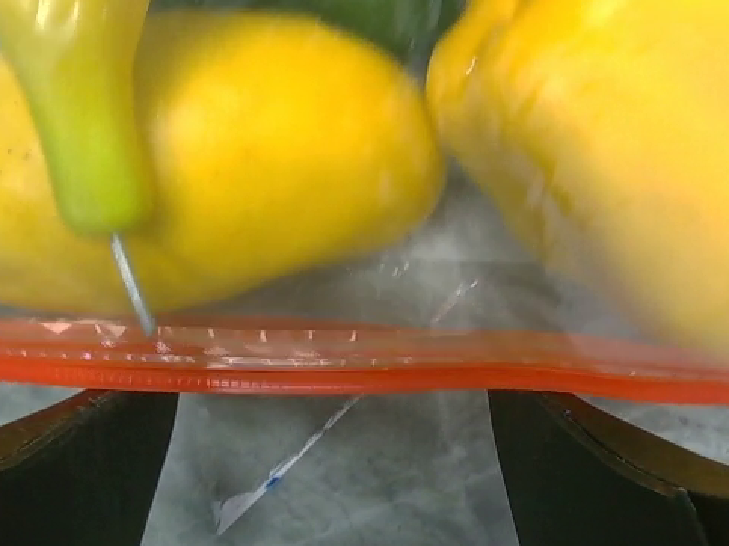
Operator: Please report the distance between the lens and the point at (x=286, y=472). In m, please. Digits only.
Robot: 0.169
Operator: Please report the distance between the lens and the point at (x=723, y=420). In m, please. Digits only.
Robot: 0.176
Operator: Please report the distance between the lens and the point at (x=708, y=50). In m, please. Digits only.
Robot: 0.108
